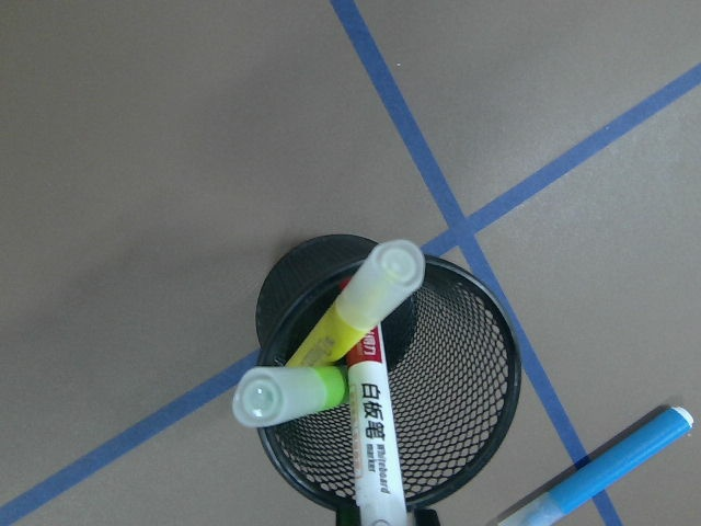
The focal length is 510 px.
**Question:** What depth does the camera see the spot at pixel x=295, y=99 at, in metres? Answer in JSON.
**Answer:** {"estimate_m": 0.235}

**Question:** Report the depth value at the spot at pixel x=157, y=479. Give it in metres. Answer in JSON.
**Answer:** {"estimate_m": 0.250}

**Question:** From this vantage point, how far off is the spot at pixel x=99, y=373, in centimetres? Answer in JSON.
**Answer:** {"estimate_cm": 23.6}

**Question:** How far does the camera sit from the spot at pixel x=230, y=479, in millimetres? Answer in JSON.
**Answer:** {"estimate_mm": 258}

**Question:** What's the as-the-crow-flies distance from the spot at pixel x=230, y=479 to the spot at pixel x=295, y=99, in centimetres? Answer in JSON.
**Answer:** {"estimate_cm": 19.0}

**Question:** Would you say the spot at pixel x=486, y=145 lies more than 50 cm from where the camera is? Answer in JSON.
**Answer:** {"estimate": false}

